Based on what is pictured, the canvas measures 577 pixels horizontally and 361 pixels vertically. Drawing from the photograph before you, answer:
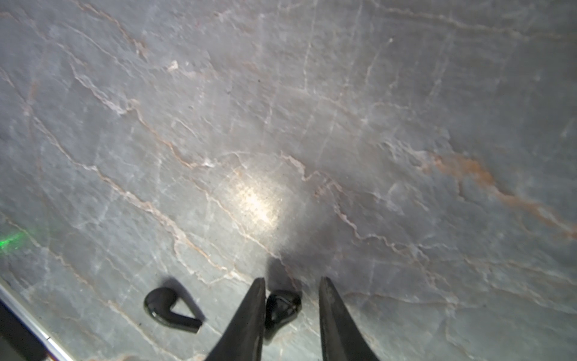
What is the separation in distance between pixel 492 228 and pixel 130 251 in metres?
0.176

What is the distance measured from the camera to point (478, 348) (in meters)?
0.088

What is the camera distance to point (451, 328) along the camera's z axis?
3.49 inches

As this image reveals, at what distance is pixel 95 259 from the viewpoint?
0.122 m

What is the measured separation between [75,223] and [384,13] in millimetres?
188

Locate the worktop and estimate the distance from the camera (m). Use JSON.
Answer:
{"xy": [281, 125], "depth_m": 0.088}

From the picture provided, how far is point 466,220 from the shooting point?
0.264 feet

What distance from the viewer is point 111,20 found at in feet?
0.309

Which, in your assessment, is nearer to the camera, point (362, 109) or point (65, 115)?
point (362, 109)

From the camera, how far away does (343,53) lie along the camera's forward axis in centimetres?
7.9

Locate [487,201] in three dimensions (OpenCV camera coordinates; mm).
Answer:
(75, 10, 78)

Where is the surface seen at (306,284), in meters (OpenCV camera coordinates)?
(0.007, 0.050, 0.098)

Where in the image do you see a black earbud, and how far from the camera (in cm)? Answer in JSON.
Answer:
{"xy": [282, 307], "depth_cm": 9.6}

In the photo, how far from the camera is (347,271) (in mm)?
93

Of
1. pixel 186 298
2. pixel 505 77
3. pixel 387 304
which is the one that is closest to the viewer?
pixel 505 77

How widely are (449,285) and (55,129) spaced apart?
0.687 ft

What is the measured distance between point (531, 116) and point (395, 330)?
0.316ft

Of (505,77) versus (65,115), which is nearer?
(505,77)

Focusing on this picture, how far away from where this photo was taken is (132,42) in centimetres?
9.4
